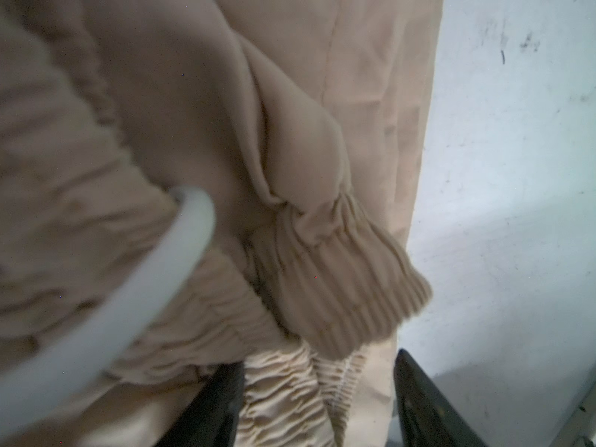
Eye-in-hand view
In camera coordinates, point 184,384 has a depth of 9.1 centimeters.
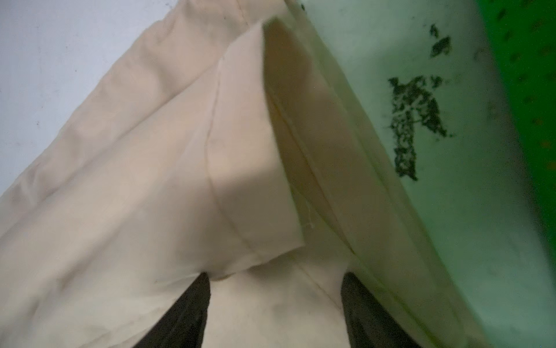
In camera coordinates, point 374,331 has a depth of 6.5 centimeters.
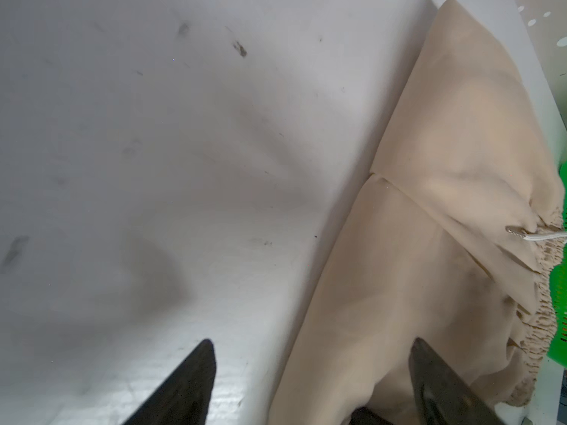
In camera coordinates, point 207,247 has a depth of 12.0 centimeters.
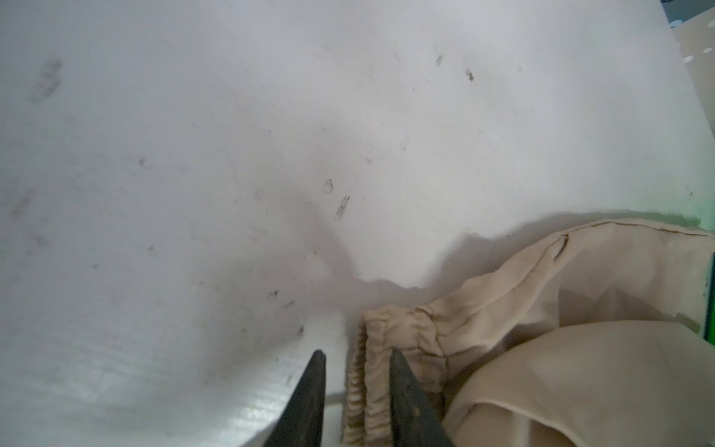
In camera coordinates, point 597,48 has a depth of 21.5 centimeters.
